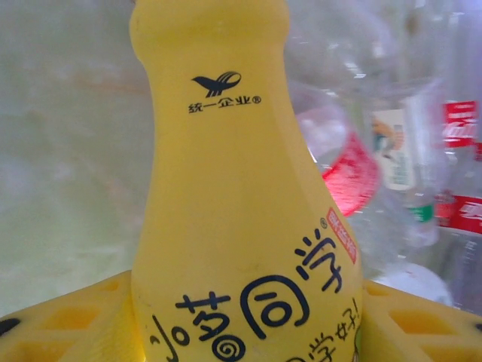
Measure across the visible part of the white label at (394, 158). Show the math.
Actual size: about 7.5 cm
Edges: (385, 111), (400, 190)
Apparent size = sqrt((400 - 385)^2 + (190 - 111)^2) = 80 px
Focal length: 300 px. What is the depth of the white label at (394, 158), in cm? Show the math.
Depth = focal length * actual size / apparent size = 300 * 7.5 / 80 = 28.1 cm
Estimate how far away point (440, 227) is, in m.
0.42
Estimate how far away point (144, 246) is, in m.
0.07
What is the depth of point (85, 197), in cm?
14.2
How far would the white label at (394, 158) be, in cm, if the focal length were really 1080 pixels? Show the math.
Depth = focal length * actual size / apparent size = 1080 * 7.5 / 80 = 101.2 cm
